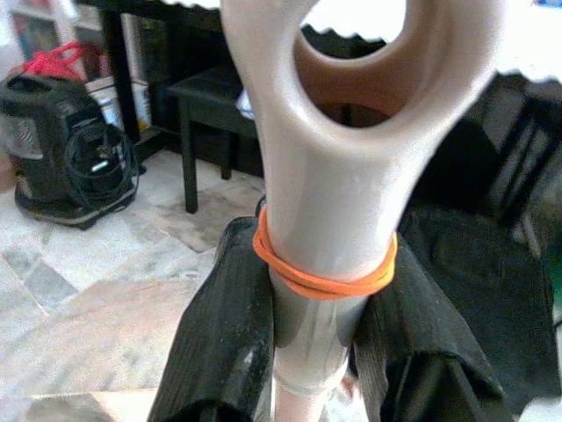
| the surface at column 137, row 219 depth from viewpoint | 118.0 cm. |
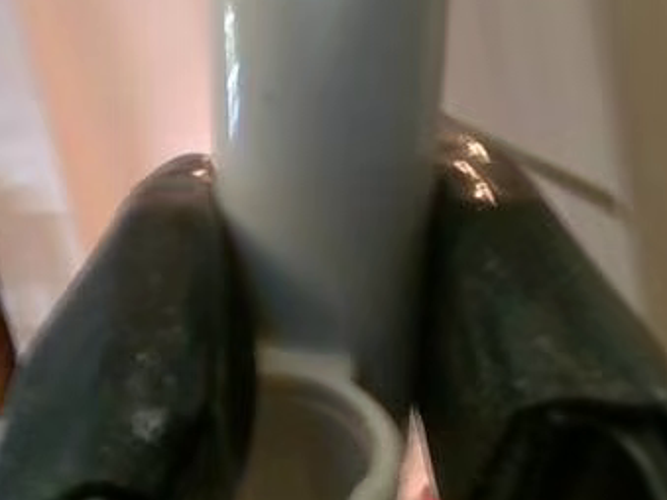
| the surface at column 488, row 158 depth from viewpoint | 7.5 cm. |
